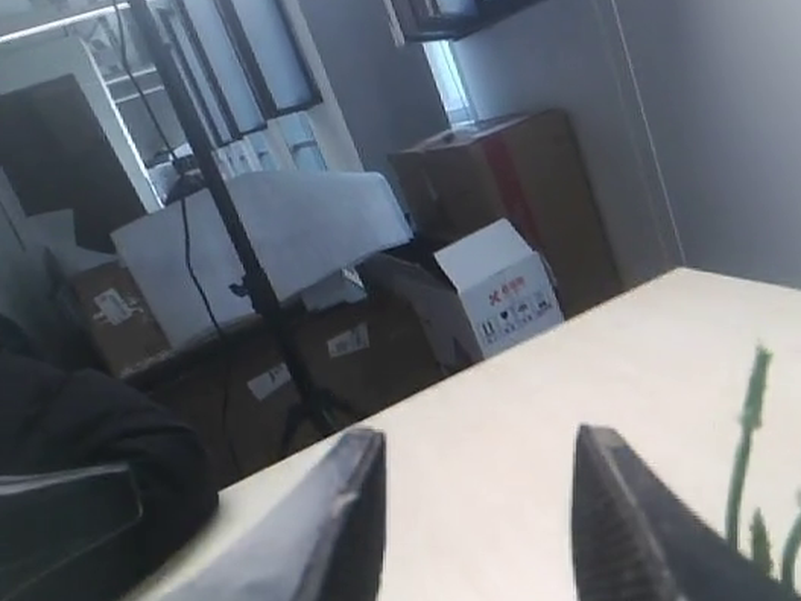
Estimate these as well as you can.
Which way must you shift to be aligned with the stems at 740,451: left or right?
=> right
What's the camera's distance to the stems at 740,451? Measure in cm. A rough figure will do.
=> around 51 centimeters
